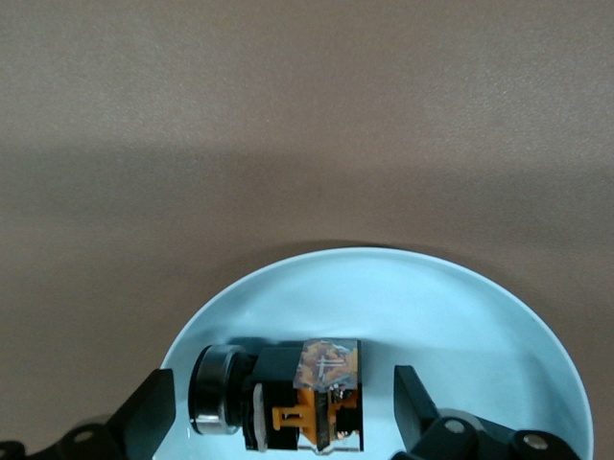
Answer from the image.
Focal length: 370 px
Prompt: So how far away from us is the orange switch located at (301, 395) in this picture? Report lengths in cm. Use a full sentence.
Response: In this image, the depth of the orange switch located at (301, 395) is roughly 13.4 cm.

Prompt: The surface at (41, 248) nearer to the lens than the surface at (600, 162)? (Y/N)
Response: N

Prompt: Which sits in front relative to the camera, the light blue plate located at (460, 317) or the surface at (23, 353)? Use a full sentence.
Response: Between the light blue plate located at (460, 317) and the surface at (23, 353), the one more in the foreground is the light blue plate located at (460, 317).

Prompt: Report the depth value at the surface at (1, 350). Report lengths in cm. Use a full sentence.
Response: In camera coordinates, the surface at (1, 350) has a depth of 18.2 cm.

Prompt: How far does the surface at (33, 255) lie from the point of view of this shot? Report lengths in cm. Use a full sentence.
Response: The range from the camera to the surface at (33, 255) is 16.9 cm.

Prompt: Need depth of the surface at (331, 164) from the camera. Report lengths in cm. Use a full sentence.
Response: From the lens, the surface at (331, 164) is about 14.9 cm away.

